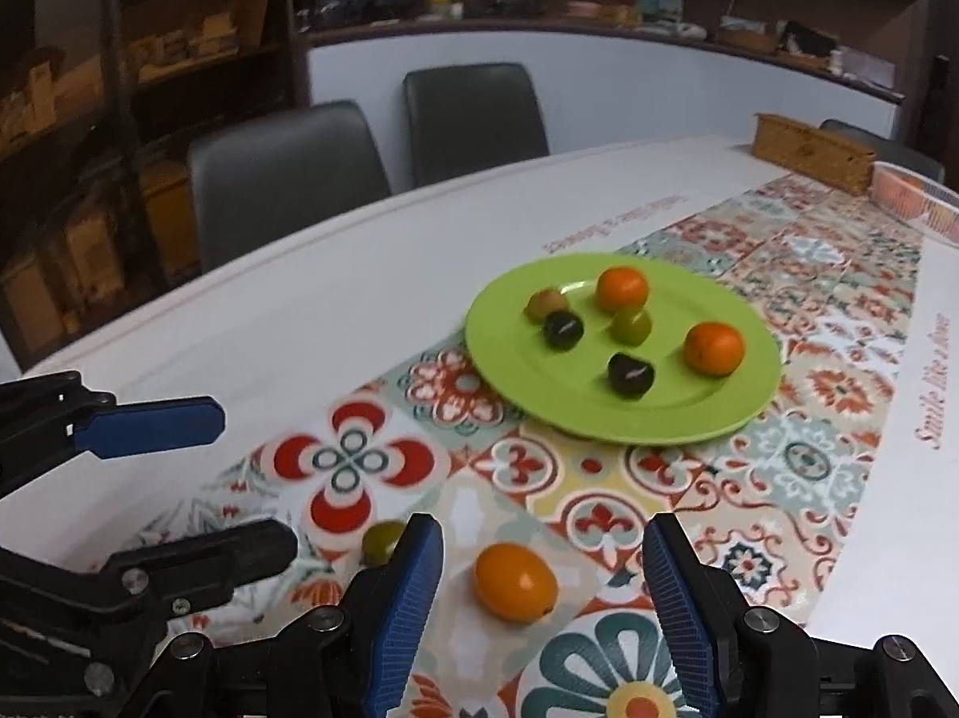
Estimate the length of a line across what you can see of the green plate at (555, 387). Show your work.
Physical size ≈ 21.1 cm
Edges: (465, 320), (779, 378)
Size in the image = sqrt((779 - 465)^2 + (378 - 320)^2) = 319 px
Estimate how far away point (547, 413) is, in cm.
26.5
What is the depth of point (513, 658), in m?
0.182
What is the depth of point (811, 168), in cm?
80.1
